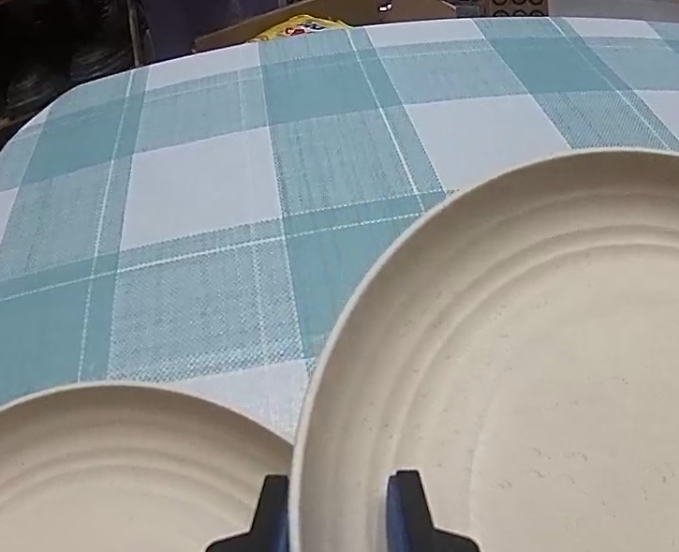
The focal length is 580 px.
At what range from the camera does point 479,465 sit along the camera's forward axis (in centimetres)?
13.3

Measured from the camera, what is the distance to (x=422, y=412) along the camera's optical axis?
0.460 ft

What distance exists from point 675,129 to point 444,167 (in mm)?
151

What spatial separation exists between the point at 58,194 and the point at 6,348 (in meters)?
0.102

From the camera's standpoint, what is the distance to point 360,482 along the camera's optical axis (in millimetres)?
122

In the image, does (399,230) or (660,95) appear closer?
(399,230)

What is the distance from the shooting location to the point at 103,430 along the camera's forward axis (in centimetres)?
17.3

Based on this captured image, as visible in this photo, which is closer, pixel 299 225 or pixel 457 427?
pixel 457 427

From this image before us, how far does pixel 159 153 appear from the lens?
0.300 meters

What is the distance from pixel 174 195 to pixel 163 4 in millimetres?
566

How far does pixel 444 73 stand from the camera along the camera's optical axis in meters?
0.331

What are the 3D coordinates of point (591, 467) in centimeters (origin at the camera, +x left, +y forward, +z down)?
(-6.3, 12.8, 4.6)

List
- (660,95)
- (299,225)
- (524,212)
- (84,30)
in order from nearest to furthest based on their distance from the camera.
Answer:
(524,212), (299,225), (660,95), (84,30)

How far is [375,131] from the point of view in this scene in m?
0.294

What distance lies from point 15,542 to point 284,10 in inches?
29.86

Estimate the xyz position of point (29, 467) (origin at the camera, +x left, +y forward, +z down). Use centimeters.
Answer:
(10.7, 16.9, 6.3)

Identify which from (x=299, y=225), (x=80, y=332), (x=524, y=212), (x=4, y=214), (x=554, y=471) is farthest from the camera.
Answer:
(x=4, y=214)

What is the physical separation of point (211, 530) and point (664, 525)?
12.8 cm

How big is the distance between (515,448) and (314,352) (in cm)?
9.2

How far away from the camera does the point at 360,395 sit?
13.3 cm

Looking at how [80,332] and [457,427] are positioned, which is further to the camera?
[80,332]

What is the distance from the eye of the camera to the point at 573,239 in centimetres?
16.3

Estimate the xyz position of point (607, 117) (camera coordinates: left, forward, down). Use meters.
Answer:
(-0.152, 0.296, -0.094)
